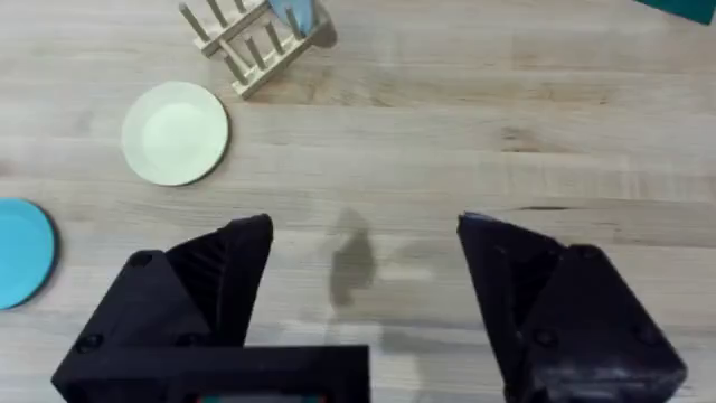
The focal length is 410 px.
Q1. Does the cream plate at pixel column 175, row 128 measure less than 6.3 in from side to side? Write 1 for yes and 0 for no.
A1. 1

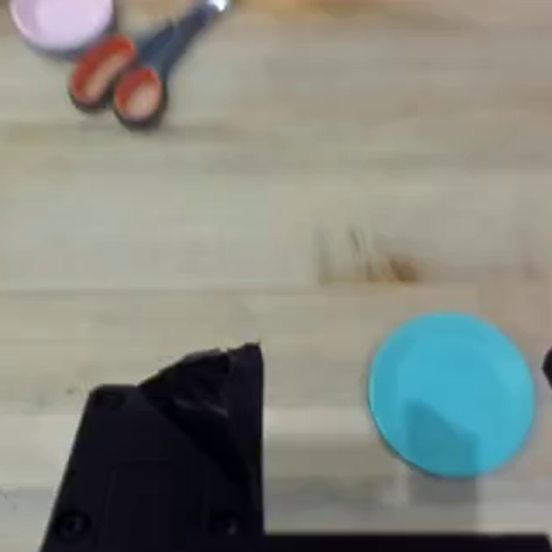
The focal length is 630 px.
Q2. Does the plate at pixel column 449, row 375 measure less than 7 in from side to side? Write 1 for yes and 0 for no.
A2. 1

